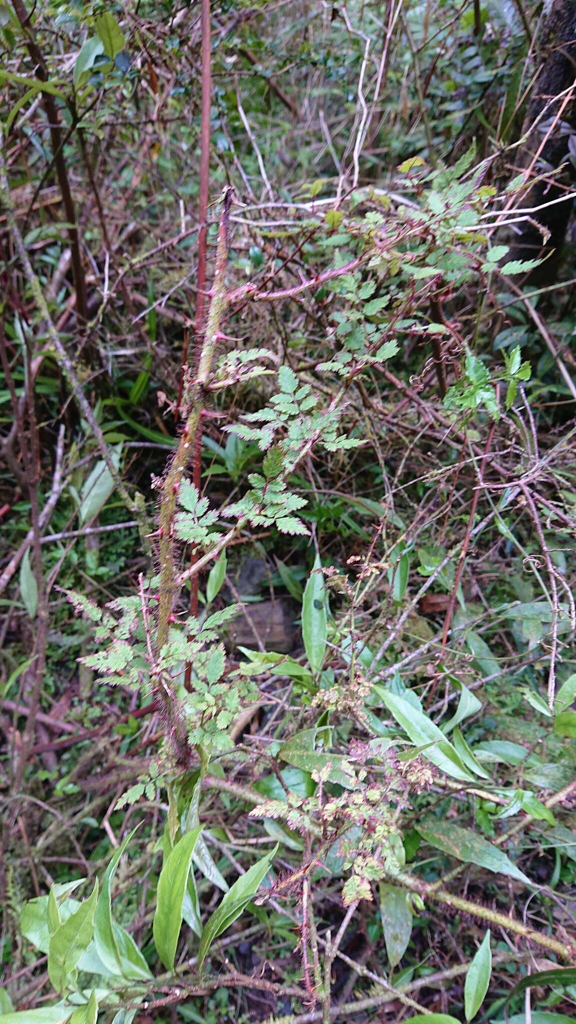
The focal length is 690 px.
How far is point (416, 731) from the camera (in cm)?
64.7
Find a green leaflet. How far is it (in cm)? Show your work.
Location: (173, 897)
Edges: (164, 966), (186, 833)
Size in pixels = sqrt((186 - 164)^2 + (966 - 833)^2) = 135 px
Real size: about 10.8 cm
Depth = focal length * real size / size in pixels = 690 * 10.8 / 135 = 55.2 cm
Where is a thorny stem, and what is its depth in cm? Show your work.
Location: (184, 459)
Edges: (180, 762), (230, 188)
Size in pixels = sqrt((230 - 180)^2 + (762 - 188)^2) = 576 px
Real size: about 42.2 cm
Depth = focal length * real size / size in pixels = 690 * 42.2 / 576 = 50.6 cm
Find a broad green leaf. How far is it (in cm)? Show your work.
Location: (113, 934)
Edges: (123, 977), (127, 836)
Size in pixels = sqrt((127 - 123)^2 + (977 - 836)^2) = 141 px
Real size: about 11.7 cm
Depth = focal length * real size / size in pixels = 690 * 11.7 / 141 = 57.3 cm
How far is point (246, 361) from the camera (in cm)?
49.9
